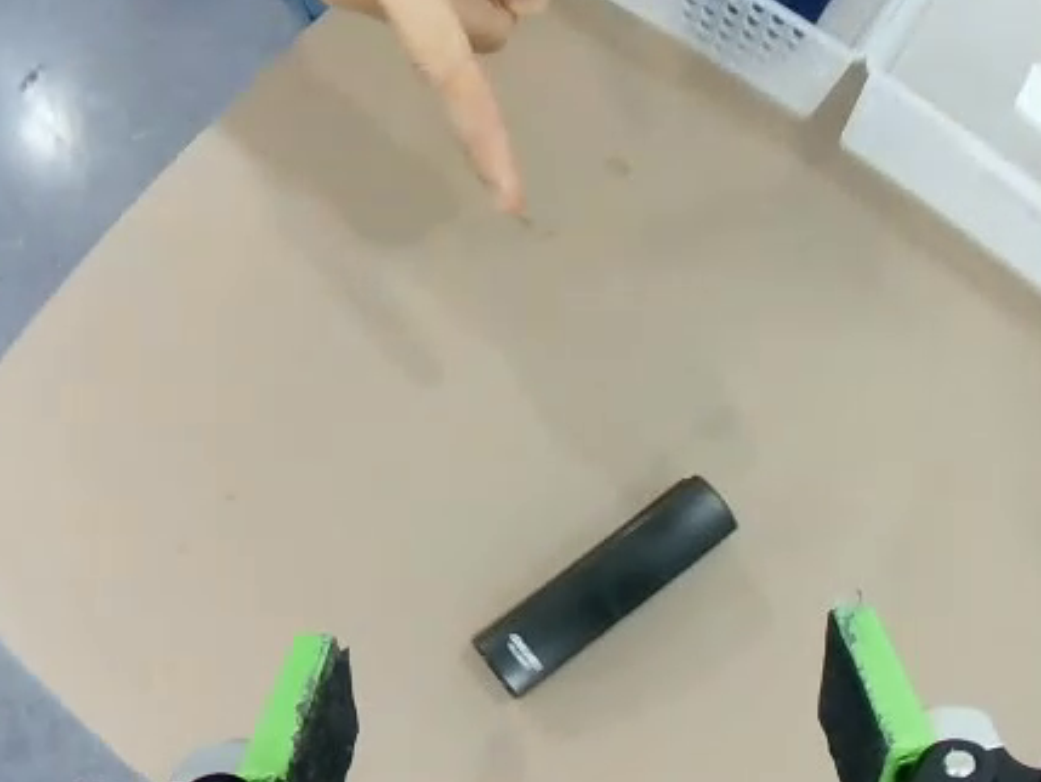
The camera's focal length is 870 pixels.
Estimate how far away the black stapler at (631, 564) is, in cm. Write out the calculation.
Physical span ≈ 11.2 cm
Edges: (491, 671), (719, 498)
Span in the image = √((719 − 491)² + (671 − 498)²) = 286 px
Depth = focal length × physical span ÷ span in the image = 870 × 11.2 ÷ 286 = 34.1 cm
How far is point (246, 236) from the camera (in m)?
0.409
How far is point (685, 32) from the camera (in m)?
0.450
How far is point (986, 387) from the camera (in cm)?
41.7
